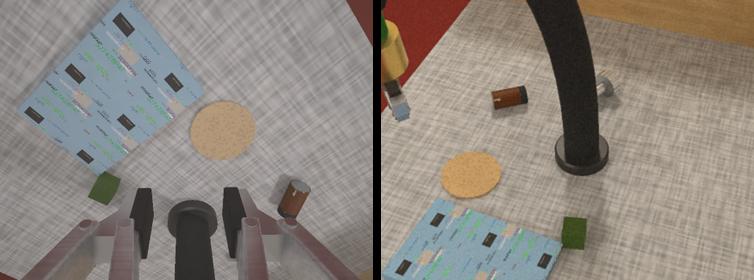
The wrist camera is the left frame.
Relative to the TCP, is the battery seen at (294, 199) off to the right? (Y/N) Y
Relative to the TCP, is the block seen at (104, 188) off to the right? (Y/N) N
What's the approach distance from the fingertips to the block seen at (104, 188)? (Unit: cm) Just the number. 21.6
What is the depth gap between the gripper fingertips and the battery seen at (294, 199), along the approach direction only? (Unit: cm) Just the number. 22.4
